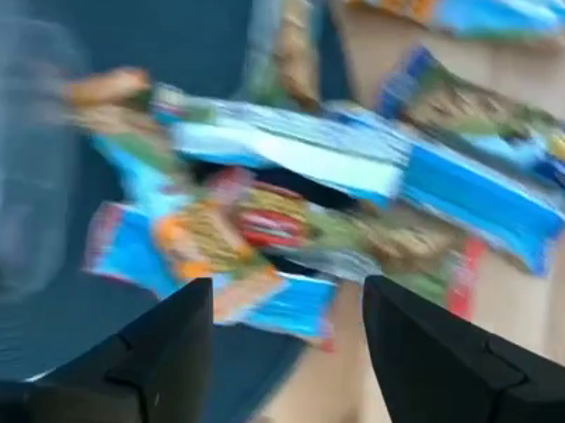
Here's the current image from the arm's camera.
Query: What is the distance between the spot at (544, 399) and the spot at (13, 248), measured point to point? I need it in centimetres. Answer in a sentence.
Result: The direct distance between the spot at (544, 399) and the spot at (13, 248) works out to 22.9 centimetres.
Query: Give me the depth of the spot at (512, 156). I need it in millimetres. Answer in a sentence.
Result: The camera is separated from the spot at (512, 156) by 229 millimetres.
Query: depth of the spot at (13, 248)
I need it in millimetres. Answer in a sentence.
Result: Measured from the camera, the spot at (13, 248) is 214 millimetres away.
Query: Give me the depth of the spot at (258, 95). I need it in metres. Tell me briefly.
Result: The depth of the spot at (258, 95) is 0.220 metres.
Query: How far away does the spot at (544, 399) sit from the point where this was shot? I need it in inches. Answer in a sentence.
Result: The spot at (544, 399) appears at a camera distance of 2.1 inches.
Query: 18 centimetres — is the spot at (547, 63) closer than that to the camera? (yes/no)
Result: no
